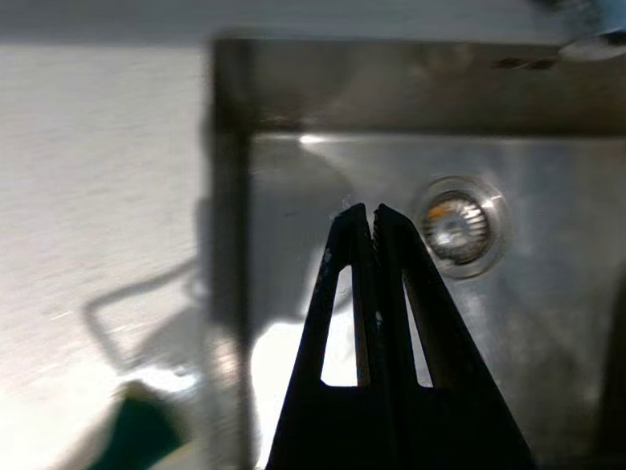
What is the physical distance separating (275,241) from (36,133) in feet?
0.965

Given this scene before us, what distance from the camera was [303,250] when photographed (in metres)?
0.608

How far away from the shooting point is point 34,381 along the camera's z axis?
13.76 inches

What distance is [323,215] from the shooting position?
0.612 m

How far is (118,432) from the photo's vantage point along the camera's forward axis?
12.97 inches

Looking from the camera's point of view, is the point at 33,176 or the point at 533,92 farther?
the point at 533,92

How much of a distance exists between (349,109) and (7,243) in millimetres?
339

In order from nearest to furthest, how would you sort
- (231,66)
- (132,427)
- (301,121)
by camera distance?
(132,427) → (231,66) → (301,121)

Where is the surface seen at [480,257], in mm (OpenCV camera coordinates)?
(204, 27, 625)

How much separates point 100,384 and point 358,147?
38.9 cm

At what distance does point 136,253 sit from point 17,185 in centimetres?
9.1

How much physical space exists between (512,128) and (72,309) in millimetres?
503

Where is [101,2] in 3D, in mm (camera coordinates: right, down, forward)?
(-150, -165, 376)

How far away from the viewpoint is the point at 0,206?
1.163 feet

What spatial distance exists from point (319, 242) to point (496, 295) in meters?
0.224

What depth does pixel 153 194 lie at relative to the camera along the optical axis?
370 mm

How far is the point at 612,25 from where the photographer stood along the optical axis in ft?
1.006

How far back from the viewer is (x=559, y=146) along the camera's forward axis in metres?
0.637

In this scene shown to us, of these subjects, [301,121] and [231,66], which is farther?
[301,121]

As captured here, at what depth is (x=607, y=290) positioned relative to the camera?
0.626 m

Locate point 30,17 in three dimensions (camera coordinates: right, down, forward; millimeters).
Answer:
(-195, -151, 368)

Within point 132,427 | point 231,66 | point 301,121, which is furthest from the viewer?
point 301,121

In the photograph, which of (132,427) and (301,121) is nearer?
(132,427)
